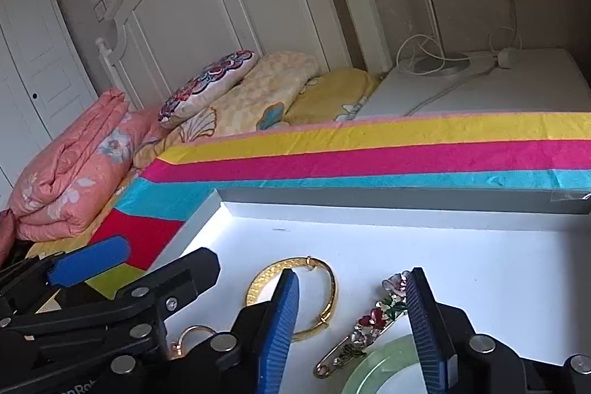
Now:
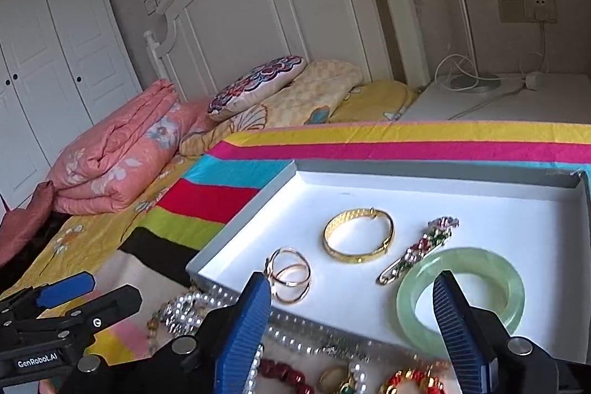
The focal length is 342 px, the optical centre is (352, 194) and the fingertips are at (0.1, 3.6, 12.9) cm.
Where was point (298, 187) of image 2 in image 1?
[224, 222]
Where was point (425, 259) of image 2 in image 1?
[378, 345]
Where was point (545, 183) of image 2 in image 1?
[549, 211]
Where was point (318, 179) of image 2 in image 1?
[246, 211]
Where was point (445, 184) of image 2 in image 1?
[410, 214]
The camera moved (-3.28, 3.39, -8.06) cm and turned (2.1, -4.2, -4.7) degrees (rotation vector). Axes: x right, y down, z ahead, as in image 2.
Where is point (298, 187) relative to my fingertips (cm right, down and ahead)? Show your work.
Same point in image 1: (224, 222)
Lens distortion: too large to triangulate
Depth ≈ 36.5 cm
Right of the camera = (x − centre x) × depth / focal length = (298 − 352) × 36.5 / 342 = -5.8 cm
Down from the camera = (y − centre y) × depth / focal length = (187 − 194) × 36.5 / 342 = -0.7 cm
From the fingertips = (right, down, depth) − fingertips = (-5.8, -0.7, 36.5) − (0.1, 3.6, 12.9) = (-5.9, -4.3, 23.6) cm
Would closing now pinch that exact spot? no
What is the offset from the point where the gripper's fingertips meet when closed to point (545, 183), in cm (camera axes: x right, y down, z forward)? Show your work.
Same point in image 1: (549, 211)
Lens distortion: too large to triangulate
Depth ≈ 24.5 cm
Right of the camera ≈ 15.7 cm
Down from the camera ≈ -0.9 cm
From the fingertips = (right, down, depth) − fingertips = (15.7, -0.9, 24.5) − (0.1, 3.6, 12.9) = (15.6, -4.5, 11.6) cm
Would closing now pinch that exact spot? no
